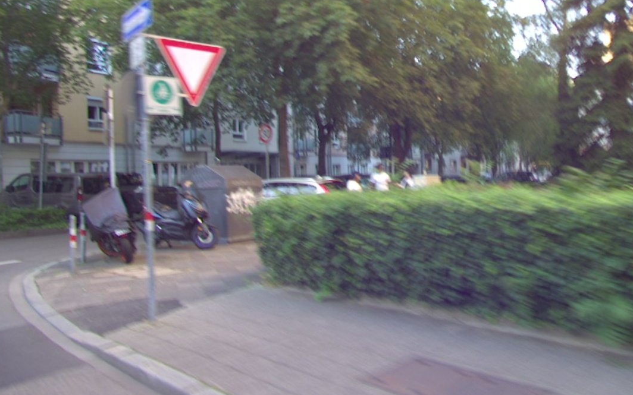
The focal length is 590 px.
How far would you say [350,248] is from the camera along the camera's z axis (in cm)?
686

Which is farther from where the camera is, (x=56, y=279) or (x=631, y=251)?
(x=56, y=279)

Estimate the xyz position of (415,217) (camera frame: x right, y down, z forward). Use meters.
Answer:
(1.00, 0.20, 5.89)

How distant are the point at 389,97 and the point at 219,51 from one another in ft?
40.9

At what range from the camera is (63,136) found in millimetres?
29431

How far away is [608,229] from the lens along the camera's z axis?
4.41 m

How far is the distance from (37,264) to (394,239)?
29.3ft

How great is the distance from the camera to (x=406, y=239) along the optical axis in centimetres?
601

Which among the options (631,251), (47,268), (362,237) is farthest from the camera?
(47,268)

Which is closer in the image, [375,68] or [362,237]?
[362,237]

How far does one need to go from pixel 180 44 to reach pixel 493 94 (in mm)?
18326

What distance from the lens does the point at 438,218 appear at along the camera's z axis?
223 inches

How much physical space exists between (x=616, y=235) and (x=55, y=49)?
20191 millimetres

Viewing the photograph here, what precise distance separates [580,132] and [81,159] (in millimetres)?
23051

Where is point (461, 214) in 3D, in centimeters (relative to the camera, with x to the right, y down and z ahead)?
(136, 15, 542)

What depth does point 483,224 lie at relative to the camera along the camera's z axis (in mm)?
5243

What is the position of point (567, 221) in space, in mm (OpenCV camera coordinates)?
(2062, 192, 4654)

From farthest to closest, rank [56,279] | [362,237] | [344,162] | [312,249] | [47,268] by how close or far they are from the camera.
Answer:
[344,162] → [47,268] → [56,279] → [312,249] → [362,237]

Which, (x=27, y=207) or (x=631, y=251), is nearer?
(x=631, y=251)

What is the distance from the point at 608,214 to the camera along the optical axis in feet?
14.4

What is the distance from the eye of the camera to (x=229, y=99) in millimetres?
14625

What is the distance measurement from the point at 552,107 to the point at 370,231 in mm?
20692

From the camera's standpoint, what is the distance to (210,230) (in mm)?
12920
